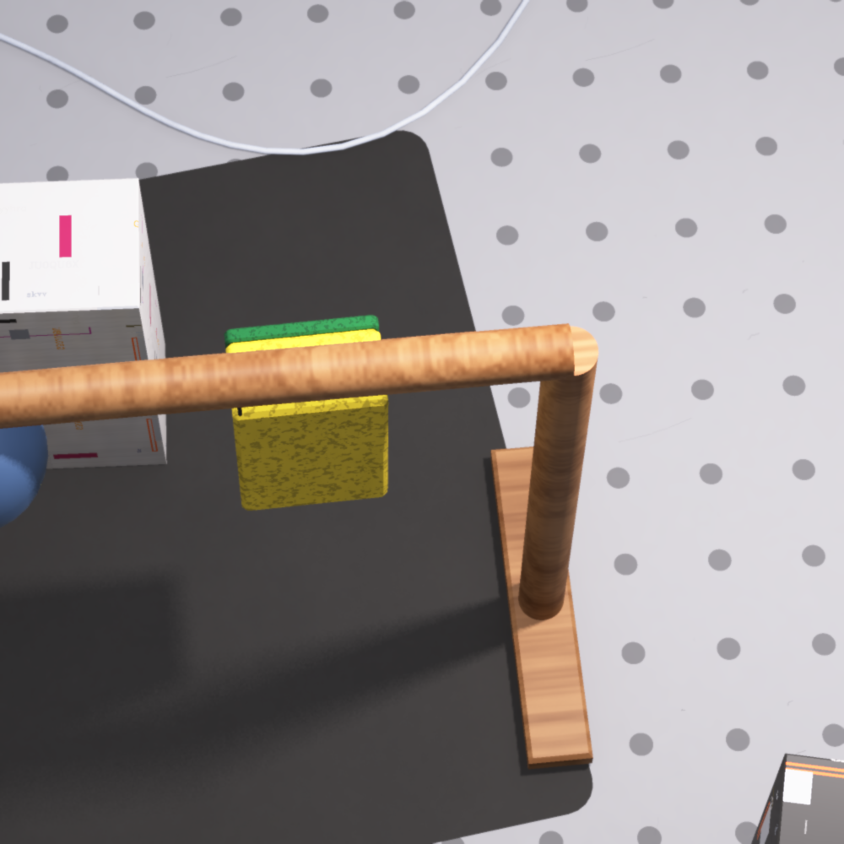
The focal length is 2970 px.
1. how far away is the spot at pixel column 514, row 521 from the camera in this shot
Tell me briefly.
Maybe 1.42 m.
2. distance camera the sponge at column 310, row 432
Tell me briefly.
1.21 m from the camera.
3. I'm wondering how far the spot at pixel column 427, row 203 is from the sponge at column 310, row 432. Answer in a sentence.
It's about 0.33 m.
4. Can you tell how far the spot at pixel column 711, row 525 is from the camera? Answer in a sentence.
I'd estimate 1.44 m.
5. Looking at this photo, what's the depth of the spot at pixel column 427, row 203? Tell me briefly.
1.51 m from the camera.
